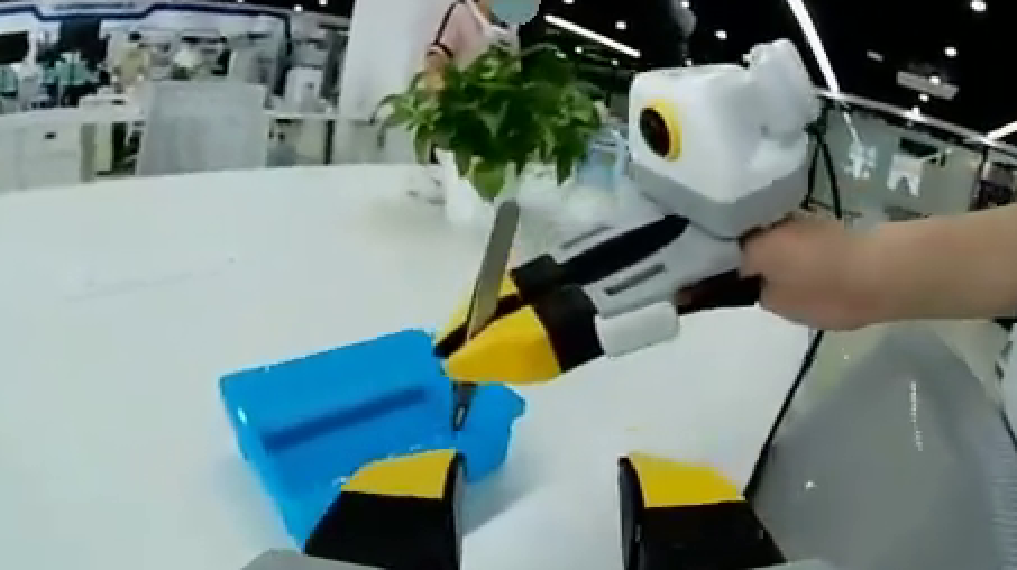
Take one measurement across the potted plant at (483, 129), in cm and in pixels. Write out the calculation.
Physical span: about 34.8 cm
Edge pixels: (418, 155), (595, 85)
Span in pixels = sqrt((595 - 418)^2 + (155 - 85)^2) = 190 px
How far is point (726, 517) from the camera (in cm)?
7.2
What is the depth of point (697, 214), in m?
0.197
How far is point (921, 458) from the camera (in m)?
0.182
